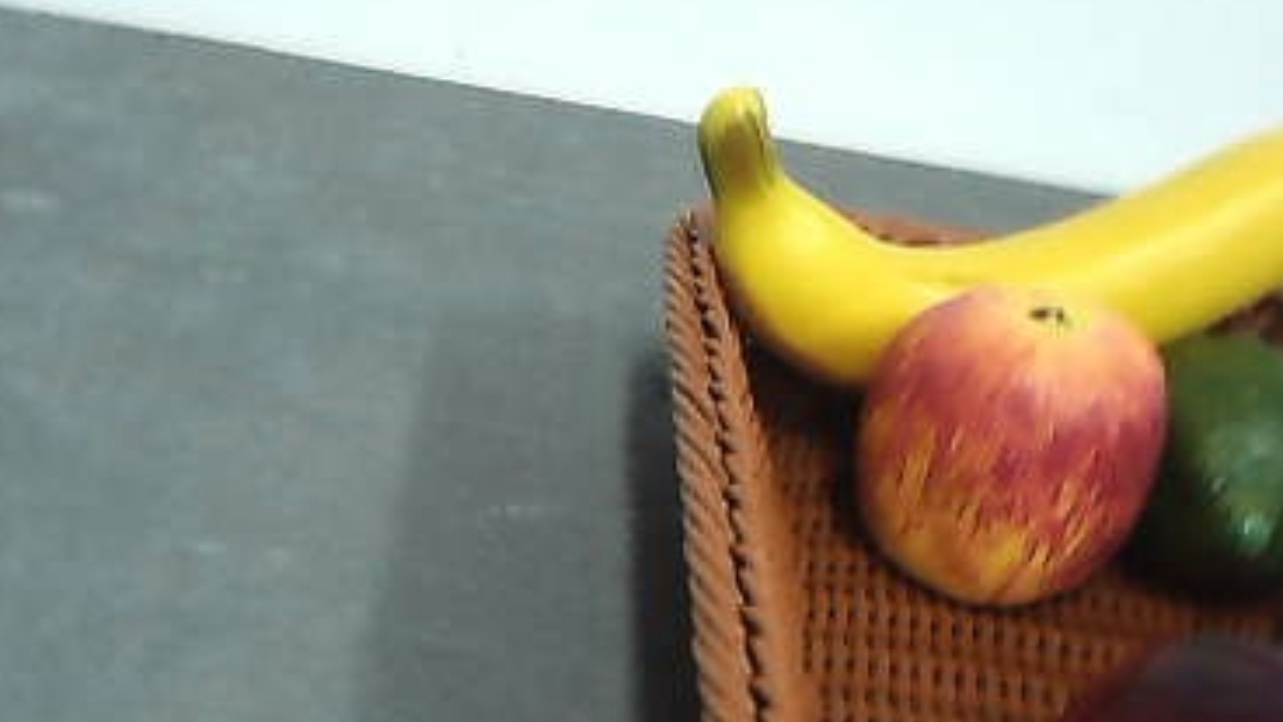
<question>If a cloth were dragged sideways across the view toward the left, which would be the final one it met, the apple or the dark green fruit at pixel (1239, 458)?</question>
<answer>The apple.</answer>
<question>An arm moving in from the image's left side grabs the first object it reaches horizontally. Which is it, the apple or the dark green fruit at pixel (1239, 458)?</question>
<answer>The apple.</answer>
<question>Suppose the picture is rotated 270 degrees counterclockwise. Is the banana then in the bottom or top half?</question>
<answer>Bottom.</answer>
<question>Turn the image a quarter turn counterclockwise. Which of the banana or the apple would then be further right?</question>
<answer>The apple.</answer>
<question>Looking from the bottom of the picture upward, is the banana seen earlier than the apple?</question>
<answer>No.</answer>
<question>Measuring x from the photo's centre, increasing to the left, is the banana's horizontal error positive or negative?</question>
<answer>Negative.</answer>
